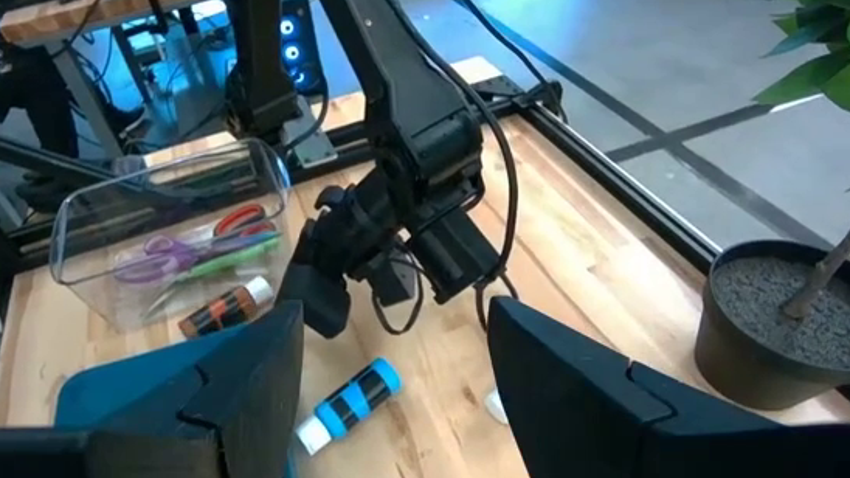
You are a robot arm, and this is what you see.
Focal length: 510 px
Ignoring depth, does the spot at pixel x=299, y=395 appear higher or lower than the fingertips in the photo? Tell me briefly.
The spot at pixel x=299, y=395 is lower in the photo.
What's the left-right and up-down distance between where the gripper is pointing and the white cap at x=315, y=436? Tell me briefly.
Just 1.9 inches to the left and 9.7 inches down.
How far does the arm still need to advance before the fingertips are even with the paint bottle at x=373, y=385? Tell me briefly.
About 10.7 inches along the axis.
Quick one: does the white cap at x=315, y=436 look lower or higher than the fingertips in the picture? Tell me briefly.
In the picture, the white cap at x=315, y=436 appears lower than the fingertips.
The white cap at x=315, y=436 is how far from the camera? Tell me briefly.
Approximately 16.5 inches.
